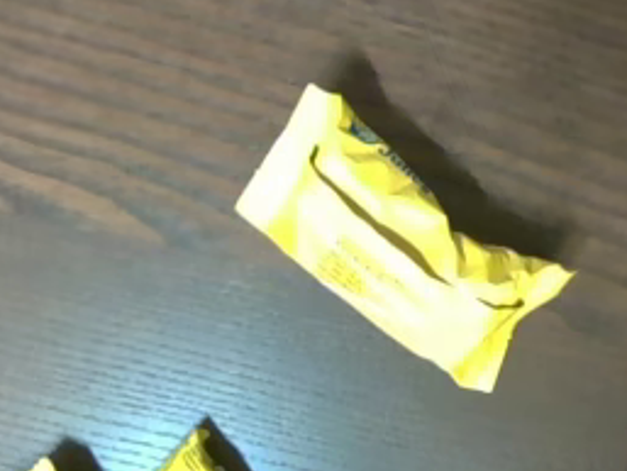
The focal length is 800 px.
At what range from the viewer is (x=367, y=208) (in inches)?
10.82

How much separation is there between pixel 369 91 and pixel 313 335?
9.7cm

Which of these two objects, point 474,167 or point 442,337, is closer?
point 442,337

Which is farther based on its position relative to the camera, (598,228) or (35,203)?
(35,203)

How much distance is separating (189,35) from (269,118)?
0.044 m

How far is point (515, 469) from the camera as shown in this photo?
0.995 feet

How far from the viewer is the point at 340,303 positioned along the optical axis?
311 millimetres

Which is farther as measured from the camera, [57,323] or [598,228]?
[57,323]

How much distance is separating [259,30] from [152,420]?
0.157m

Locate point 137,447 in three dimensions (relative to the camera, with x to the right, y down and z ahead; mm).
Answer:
(-67, 84, 321)

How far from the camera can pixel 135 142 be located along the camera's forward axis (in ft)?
1.051

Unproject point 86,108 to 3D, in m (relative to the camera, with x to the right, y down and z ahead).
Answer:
(-0.085, -0.048, 0.322)

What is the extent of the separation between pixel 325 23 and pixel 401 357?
0.436 ft

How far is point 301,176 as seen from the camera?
28.3 cm

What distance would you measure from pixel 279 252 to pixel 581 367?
127mm

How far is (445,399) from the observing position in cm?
30.7

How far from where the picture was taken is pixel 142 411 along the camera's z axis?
1.052 ft

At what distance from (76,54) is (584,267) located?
0.213m

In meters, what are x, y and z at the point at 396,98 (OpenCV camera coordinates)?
(0.033, -0.053, 0.308)

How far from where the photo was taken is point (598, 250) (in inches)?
11.77

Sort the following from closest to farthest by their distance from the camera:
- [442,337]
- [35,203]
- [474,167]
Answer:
[442,337] < [474,167] < [35,203]

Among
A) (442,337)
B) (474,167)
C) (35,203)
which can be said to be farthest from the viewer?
(35,203)

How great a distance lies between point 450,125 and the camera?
30.6cm
